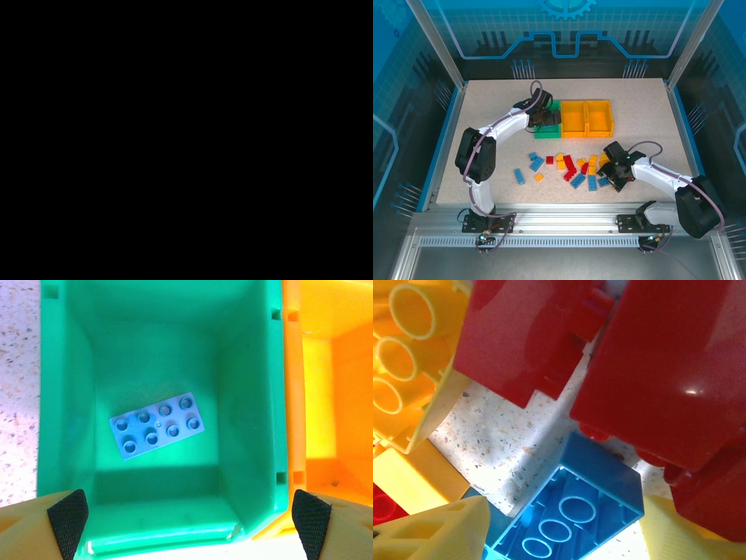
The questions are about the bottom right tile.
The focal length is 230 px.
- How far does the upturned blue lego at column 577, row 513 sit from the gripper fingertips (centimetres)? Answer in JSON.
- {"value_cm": 1.7}
